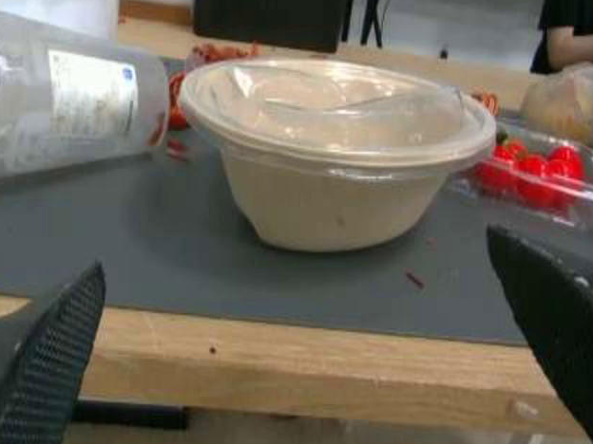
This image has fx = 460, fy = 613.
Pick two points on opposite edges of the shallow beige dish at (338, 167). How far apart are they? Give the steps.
Actual size ≈ 13.4 cm
Opposite edges: (338, 62), (338, 249)
Size in the image = 249 - 62 = 187 px
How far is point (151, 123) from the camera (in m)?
0.335
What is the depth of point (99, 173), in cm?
33.1
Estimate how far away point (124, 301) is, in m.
0.237
